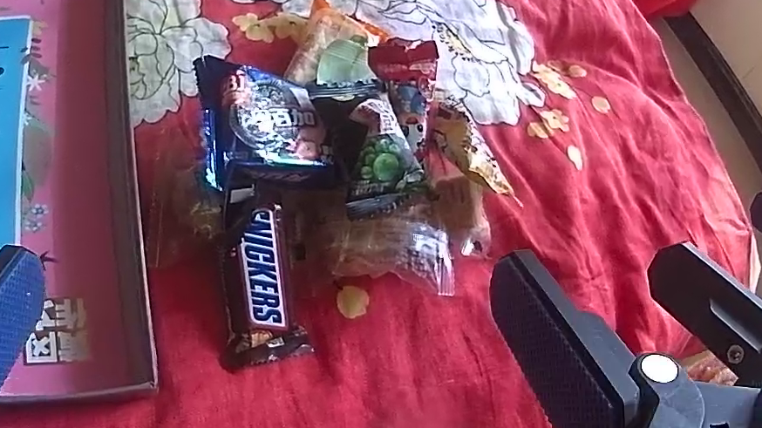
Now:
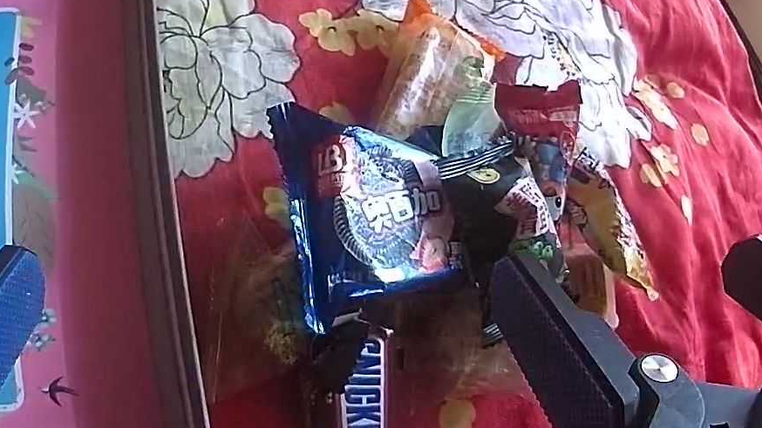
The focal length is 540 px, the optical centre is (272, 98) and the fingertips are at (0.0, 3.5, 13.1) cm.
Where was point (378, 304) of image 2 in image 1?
[269, 187]
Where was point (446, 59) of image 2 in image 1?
[336, 37]
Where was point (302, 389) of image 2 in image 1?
[219, 257]
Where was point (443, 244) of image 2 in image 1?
[315, 146]
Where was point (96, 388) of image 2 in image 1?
[72, 260]
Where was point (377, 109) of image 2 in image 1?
[284, 75]
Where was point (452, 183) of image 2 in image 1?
[319, 102]
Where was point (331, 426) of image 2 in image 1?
[238, 281]
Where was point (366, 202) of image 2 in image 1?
[253, 111]
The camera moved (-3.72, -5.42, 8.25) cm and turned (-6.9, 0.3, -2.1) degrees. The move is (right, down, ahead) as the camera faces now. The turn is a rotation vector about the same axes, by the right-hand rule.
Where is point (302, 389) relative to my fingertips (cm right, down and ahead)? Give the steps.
In image 1: (219, 257)
Lens distortion: too large to triangulate
Depth ≈ 16.0 cm
Right of the camera ≈ 1.0 cm
Down from the camera ≈ 9.6 cm
Offset = (right, down, depth) - fingertips = (1.0, 9.6, 16.0) - (0.0, 3.5, 13.1) = (1.0, 6.1, 2.9) cm
Is that point where the fingertips would close? no
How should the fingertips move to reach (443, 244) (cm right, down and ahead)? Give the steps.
In image 1: (315, 146)
Lens distortion: small
Without the rotation = (315, 146) rotated by (6.9, -0.3, 2.1) degrees = (311, 82)
Shift in y = 82 - 244 = -162 px
Pixels from centre = 82 - 98 = -16 px
Depth = (focal length * move down - pixels from centre * move ahead) / shift = (540 * (-5.42) - (-16) * 8.25) / (-162) = (-2926.8 - (-132)) / (-162) = -2794.8 / (-162) = 17.3 cm
Right of the camera ≈ 5.8 cm
Down from the camera ≈ 5.0 cm
Offset = (right, down, depth) - fingertips = (5.8, 5.0, 17.3) - (0.0, 3.5, 13.1) = (5.8, 1.5, 4.2) cm
Is that point where the fingertips would close? no
